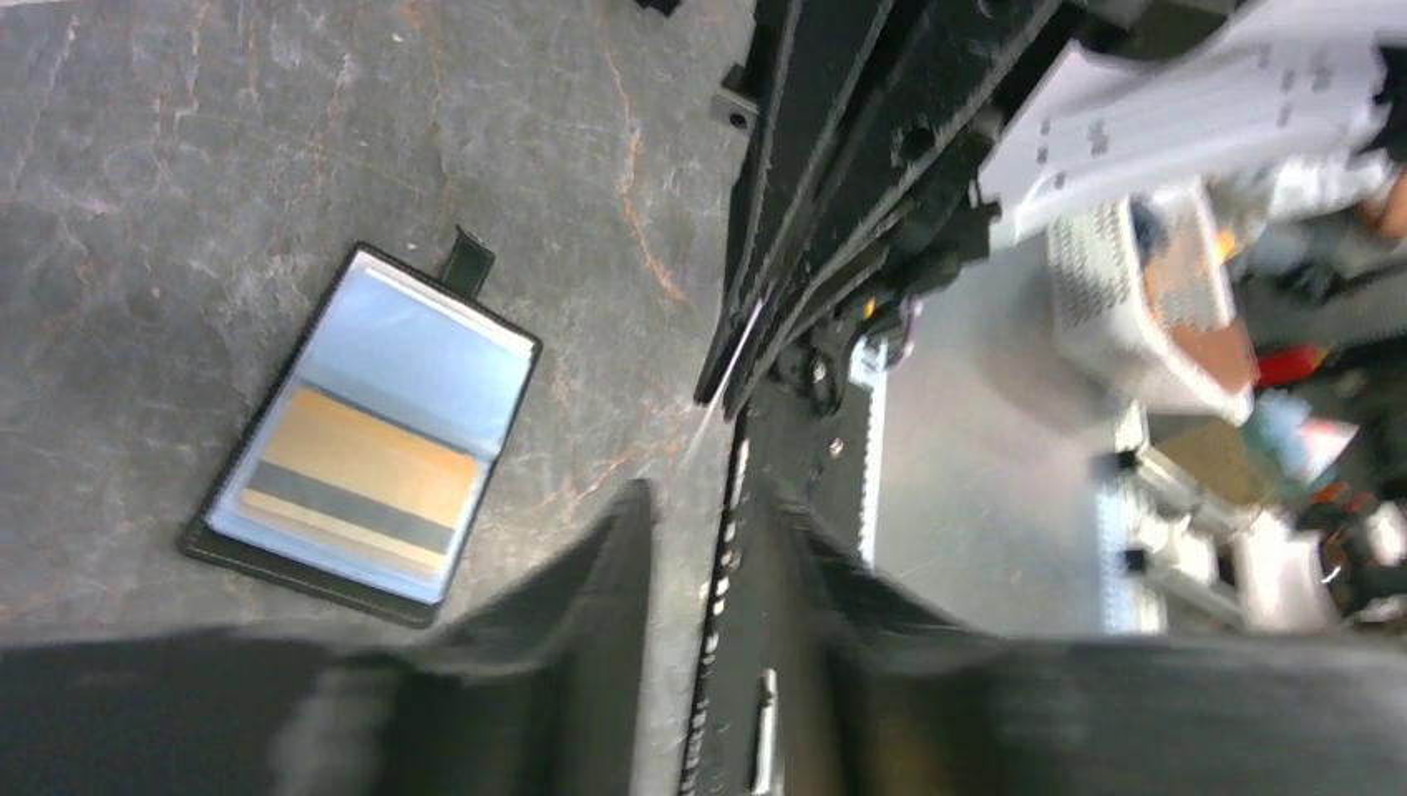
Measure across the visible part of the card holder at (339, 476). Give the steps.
Actual size: about 10.1 cm
Edges: (279, 375), (497, 460)
Size in pixels = sqrt((497 - 279)^2 + (460 - 375)^2) = 234 px
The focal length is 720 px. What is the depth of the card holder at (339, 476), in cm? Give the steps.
Distance from the camera = focal length * actual size / size in pixels = 720 * 10.1 / 234 = 31.1 cm
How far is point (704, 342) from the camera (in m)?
0.468
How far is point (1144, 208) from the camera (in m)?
0.855
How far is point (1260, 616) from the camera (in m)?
0.853
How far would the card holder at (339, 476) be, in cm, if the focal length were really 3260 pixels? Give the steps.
Distance from the camera = focal length * actual size / size in pixels = 3260 * 10.1 / 234 = 140.7 cm
